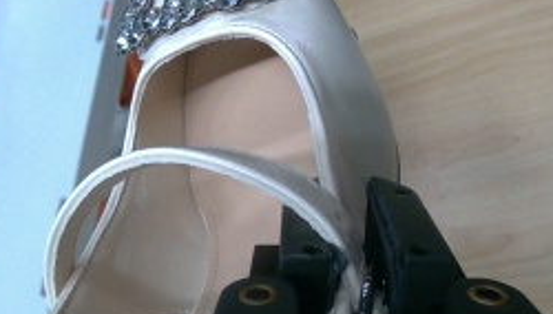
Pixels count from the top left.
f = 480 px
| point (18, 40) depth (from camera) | 26.5 cm |
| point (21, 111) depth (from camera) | 23.6 cm |
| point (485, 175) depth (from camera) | 27.4 cm |
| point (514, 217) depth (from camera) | 25.6 cm |
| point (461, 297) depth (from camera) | 6.9 cm |
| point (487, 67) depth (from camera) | 30.1 cm |
